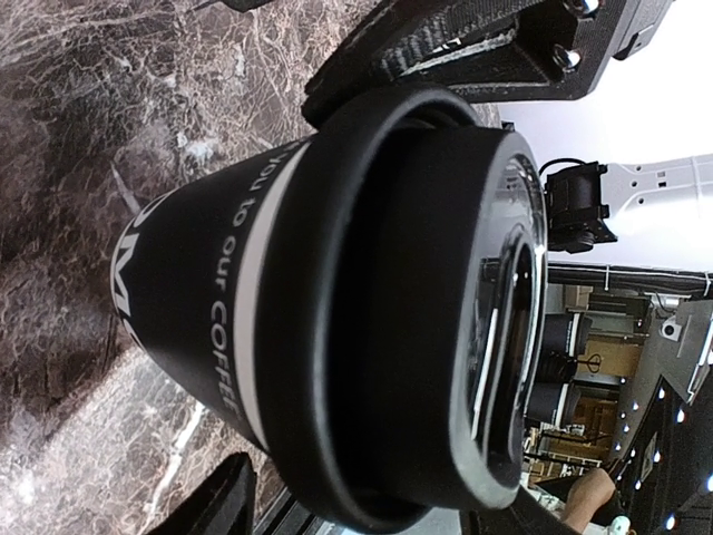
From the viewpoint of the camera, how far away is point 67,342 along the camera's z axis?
103 millimetres

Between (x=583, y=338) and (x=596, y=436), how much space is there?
470.8cm

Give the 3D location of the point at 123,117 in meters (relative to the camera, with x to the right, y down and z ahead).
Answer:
(-0.080, -0.054, 0.113)

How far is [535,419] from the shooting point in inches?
24.17

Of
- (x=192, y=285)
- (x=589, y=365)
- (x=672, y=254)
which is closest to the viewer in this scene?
(x=192, y=285)

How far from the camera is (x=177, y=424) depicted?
0.457 ft

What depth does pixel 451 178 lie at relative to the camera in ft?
0.148

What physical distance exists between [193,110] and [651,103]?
0.598m

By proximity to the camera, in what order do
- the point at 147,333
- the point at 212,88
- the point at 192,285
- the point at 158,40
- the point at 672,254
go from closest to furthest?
the point at 192,285
the point at 147,333
the point at 158,40
the point at 212,88
the point at 672,254

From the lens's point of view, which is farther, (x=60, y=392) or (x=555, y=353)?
(x=555, y=353)

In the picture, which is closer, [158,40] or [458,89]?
[458,89]

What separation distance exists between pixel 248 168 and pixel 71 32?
10.2 cm

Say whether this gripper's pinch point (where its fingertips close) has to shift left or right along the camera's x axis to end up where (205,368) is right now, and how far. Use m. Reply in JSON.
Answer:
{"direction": "left", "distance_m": 0.026}

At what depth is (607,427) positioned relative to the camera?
376.7cm

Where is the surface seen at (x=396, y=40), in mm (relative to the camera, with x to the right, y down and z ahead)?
(9, -42, 61)

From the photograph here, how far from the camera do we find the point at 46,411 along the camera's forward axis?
9.6 cm

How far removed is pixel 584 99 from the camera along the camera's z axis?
1.514ft

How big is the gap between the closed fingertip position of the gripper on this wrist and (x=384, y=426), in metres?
0.061

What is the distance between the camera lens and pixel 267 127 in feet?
0.553

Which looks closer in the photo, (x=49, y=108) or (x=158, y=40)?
(x=49, y=108)

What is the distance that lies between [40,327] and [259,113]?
127 mm

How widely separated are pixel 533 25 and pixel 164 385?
170mm

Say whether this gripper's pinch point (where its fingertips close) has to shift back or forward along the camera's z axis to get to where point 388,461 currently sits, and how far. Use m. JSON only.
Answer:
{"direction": "back", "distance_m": 0.049}

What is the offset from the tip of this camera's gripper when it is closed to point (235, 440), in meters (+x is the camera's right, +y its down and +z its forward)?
(-0.055, 0.027, 0.071)

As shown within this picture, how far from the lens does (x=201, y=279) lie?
61 millimetres

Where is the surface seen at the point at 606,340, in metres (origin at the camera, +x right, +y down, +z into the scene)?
(3.858, 1.061, 4.720)

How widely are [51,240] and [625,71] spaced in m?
0.639
